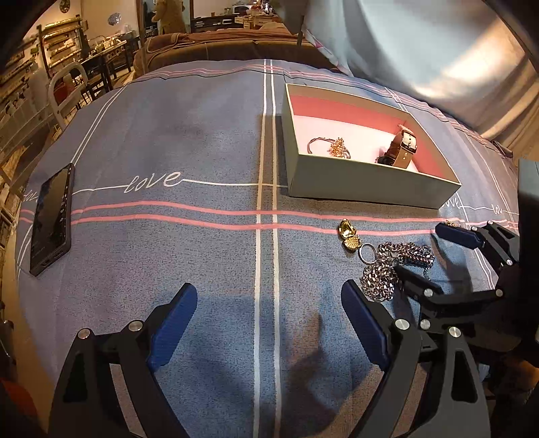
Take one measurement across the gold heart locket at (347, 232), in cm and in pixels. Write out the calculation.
Real span ≈ 2.9 cm
Edge pixels: (341, 220), (356, 251)
Apparent span = √((356 − 341)² + (251 − 220)²) = 34 px
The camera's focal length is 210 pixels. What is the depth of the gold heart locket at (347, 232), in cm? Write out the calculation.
Depth = focal length × real span / apparent span = 210 × 2.9 / 34 = 17.9 cm
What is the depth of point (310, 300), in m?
0.138
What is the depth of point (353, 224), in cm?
17.6
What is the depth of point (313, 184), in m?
0.168
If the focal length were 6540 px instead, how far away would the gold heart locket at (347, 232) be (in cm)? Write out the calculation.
Depth = focal length × real span / apparent span = 6540 × 2.9 / 34 = 557.8 cm
